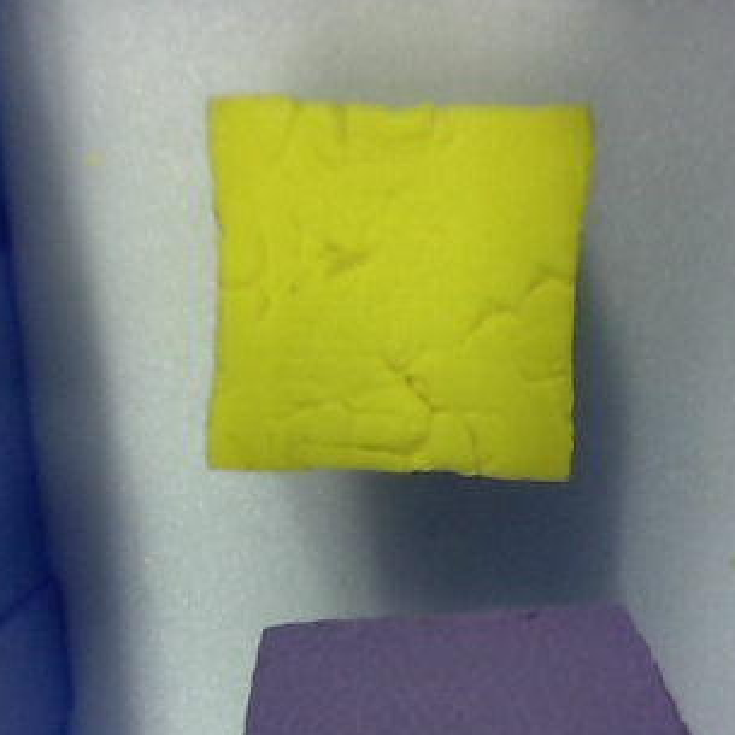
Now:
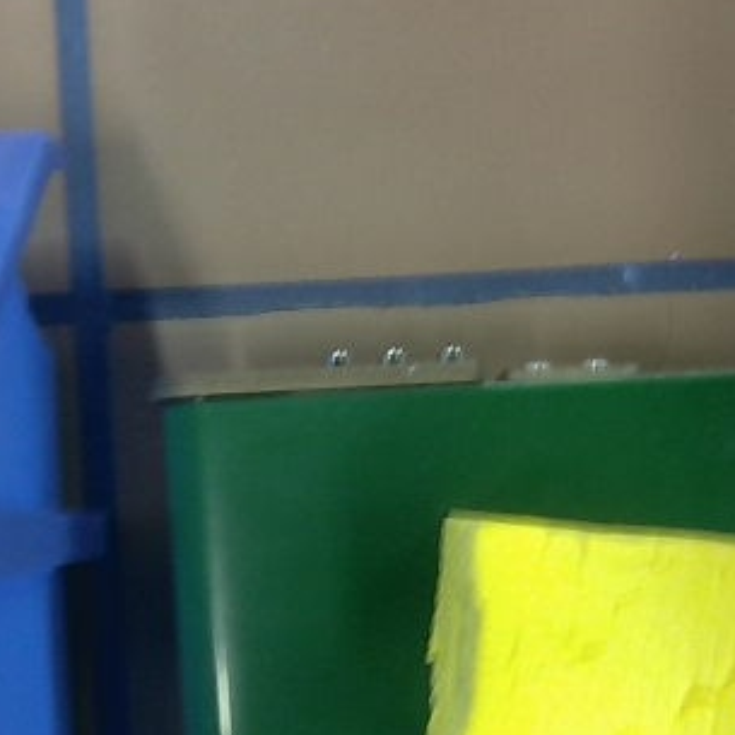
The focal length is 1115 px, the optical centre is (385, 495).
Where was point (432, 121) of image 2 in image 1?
out of view
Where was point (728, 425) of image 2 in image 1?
out of view
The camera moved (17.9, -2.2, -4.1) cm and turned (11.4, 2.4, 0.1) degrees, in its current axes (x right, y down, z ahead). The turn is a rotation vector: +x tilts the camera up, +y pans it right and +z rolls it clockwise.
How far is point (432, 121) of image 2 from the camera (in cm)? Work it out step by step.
Same point in image 1: out of view, so can't triangulate
Depth by eye ≈ 34.1 cm
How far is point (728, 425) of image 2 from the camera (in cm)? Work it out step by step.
Same point in image 1: out of view, so can't triangulate
Depth by eye ≈ 26.7 cm
